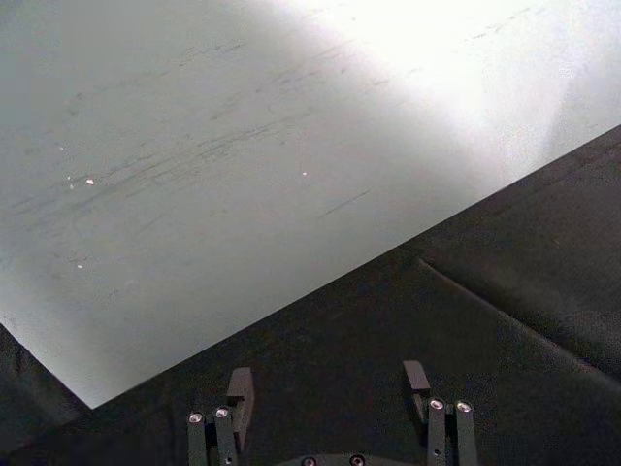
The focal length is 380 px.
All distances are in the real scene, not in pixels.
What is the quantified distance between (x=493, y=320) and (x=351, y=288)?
0.144 meters

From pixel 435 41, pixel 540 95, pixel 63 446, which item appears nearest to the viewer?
pixel 63 446

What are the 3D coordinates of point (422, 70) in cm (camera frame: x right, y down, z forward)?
(20.6, -29.3, 71.0)

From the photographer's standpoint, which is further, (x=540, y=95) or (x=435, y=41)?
(x=540, y=95)

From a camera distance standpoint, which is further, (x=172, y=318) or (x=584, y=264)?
(x=172, y=318)

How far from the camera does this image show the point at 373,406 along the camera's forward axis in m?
0.273

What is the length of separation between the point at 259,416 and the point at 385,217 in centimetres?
54.5

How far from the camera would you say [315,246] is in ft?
2.447

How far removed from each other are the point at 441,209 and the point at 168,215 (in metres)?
0.550

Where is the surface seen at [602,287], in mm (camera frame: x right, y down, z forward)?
(224, 47, 292)

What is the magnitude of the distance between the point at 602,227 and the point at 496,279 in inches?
4.46

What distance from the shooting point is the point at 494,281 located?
337mm

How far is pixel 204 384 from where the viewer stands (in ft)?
1.174

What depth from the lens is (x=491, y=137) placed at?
81.1 centimetres

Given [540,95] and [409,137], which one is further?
[540,95]

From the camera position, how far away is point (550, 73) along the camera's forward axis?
0.811m

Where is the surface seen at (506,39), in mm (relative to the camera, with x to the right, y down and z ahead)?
(386, -372, 750)

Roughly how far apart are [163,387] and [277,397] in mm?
135

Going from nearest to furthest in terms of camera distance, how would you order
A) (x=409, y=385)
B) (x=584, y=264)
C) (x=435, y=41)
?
(x=409, y=385), (x=584, y=264), (x=435, y=41)

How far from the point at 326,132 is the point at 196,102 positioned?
22.6 cm

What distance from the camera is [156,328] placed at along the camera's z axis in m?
0.687

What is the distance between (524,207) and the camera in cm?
41.2

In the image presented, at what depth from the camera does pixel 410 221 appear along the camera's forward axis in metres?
0.807
